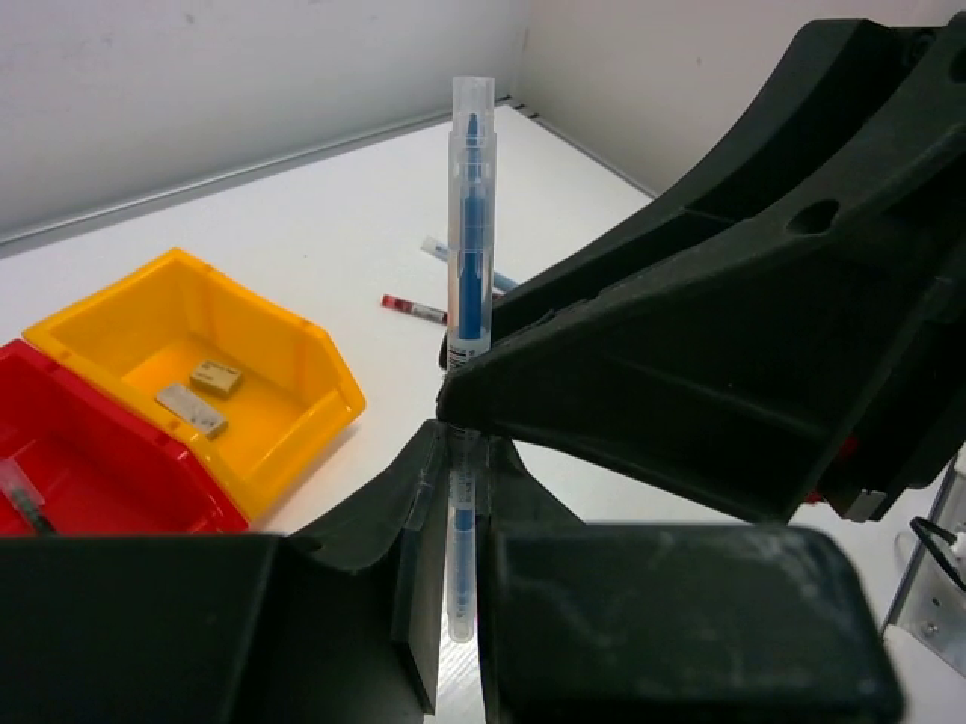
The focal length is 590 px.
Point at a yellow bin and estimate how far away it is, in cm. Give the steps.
Position in the image: (136, 338)
Edges: (113, 285), (319, 451)
Size in the image = sqrt((319 - 113)^2 + (451 - 285)^2) = 265 px
Actual size: about 18.1 cm
Depth = focal length * actual size / size in the image = 590 * 18.1 / 265 = 40.3 cm
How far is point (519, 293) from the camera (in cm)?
14.6
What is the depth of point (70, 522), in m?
0.356
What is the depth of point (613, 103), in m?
0.853
